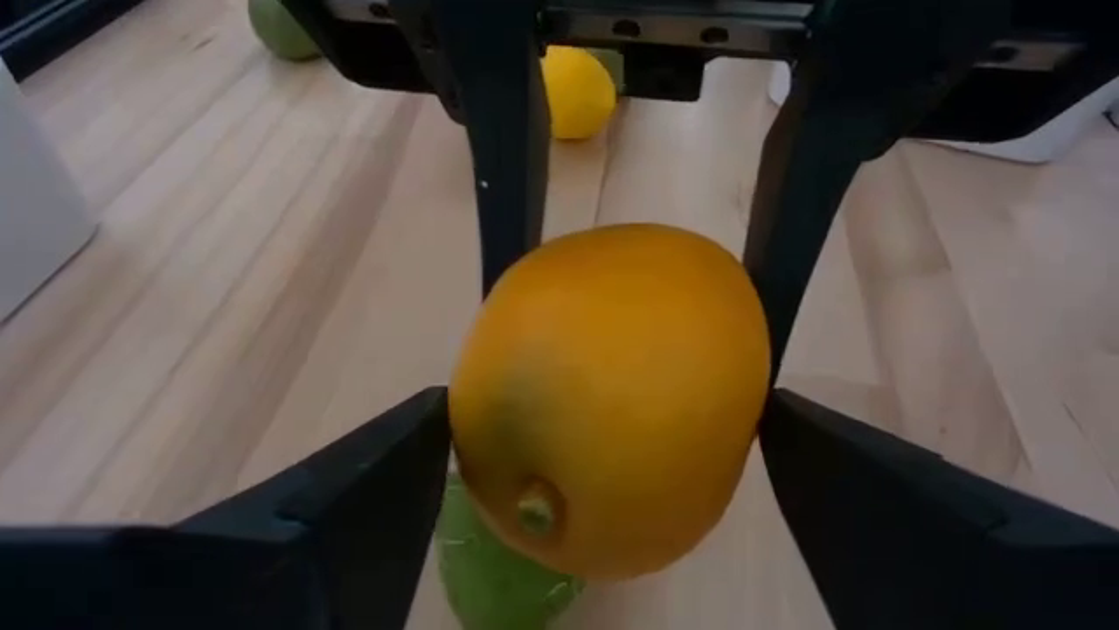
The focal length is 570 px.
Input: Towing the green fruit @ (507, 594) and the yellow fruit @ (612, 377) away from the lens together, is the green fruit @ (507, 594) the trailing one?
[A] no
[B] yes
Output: A
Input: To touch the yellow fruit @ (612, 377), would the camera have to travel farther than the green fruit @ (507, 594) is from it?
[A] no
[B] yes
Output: A
